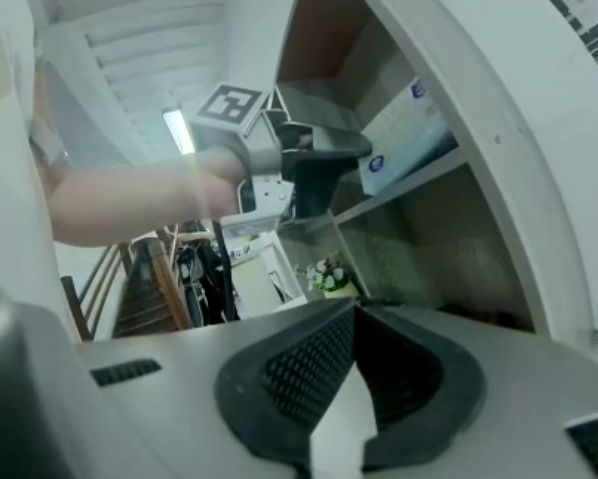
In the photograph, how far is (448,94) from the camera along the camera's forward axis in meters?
0.101

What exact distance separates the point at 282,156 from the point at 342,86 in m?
0.290

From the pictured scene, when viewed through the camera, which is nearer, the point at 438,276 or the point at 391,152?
the point at 391,152

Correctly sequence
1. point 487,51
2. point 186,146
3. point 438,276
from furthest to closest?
point 186,146, point 438,276, point 487,51

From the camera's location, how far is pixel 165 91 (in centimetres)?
196.9

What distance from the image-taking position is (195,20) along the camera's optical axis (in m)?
1.274

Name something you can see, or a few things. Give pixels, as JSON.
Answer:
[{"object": "bare forearm", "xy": [131, 197]}]

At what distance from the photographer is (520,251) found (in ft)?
0.337

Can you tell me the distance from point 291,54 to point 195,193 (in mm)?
275

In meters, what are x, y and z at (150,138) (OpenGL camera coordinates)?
(-2.026, 1.198, -2.628)

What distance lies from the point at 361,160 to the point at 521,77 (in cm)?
20.6

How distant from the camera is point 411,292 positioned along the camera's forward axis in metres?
0.367

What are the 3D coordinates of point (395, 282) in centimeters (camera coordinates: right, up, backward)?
(16.0, -7.9, -36.2)

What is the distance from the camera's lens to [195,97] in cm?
221.7

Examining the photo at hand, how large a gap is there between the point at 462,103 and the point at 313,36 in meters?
0.288

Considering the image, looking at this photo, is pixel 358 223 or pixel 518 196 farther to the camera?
pixel 358 223

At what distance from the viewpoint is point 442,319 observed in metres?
0.081

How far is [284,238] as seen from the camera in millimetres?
976
